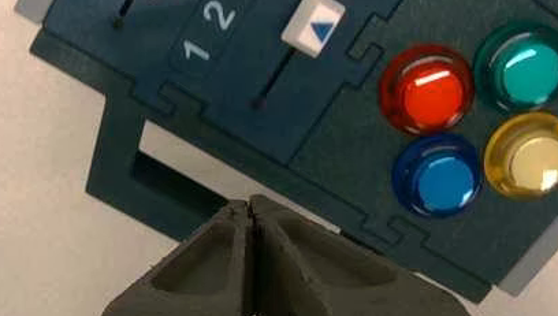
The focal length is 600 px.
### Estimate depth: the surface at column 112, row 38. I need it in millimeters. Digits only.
194

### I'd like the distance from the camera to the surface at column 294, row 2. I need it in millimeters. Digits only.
197

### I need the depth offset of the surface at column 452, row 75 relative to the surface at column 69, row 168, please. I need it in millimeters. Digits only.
-97

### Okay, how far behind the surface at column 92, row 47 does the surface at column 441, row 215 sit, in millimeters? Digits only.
31

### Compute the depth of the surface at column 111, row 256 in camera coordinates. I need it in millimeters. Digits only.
323

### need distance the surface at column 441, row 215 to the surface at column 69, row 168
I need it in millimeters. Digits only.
186

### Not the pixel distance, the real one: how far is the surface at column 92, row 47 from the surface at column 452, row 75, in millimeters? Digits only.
122

